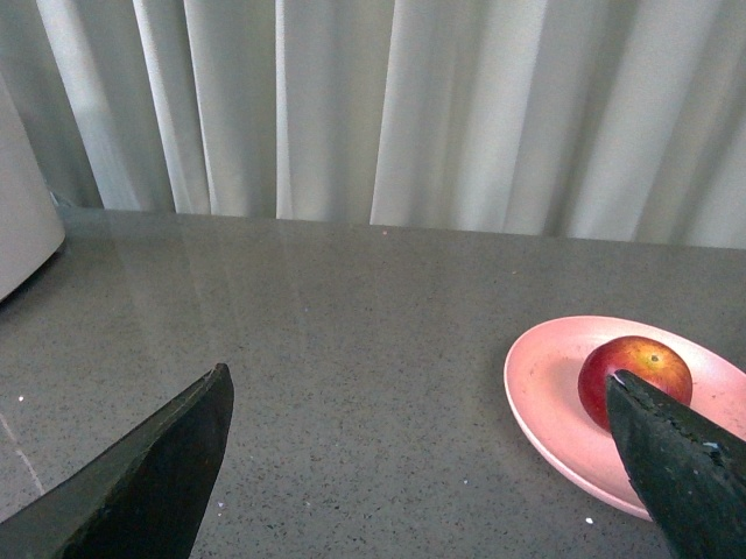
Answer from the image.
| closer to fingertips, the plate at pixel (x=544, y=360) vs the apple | the apple |
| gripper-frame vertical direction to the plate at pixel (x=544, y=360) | down |
